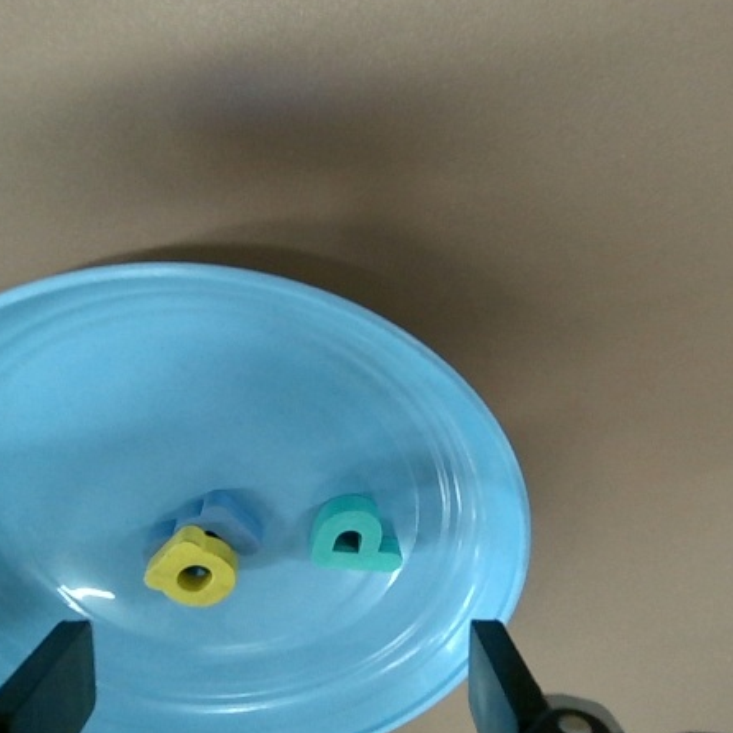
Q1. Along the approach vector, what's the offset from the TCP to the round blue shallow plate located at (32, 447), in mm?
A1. Approximately 25 millimeters.

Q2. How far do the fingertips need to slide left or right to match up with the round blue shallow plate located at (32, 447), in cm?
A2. About 7.5 centimeters to the left, I think.

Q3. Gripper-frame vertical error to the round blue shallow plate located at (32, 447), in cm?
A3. It's 4.4 centimeters up.

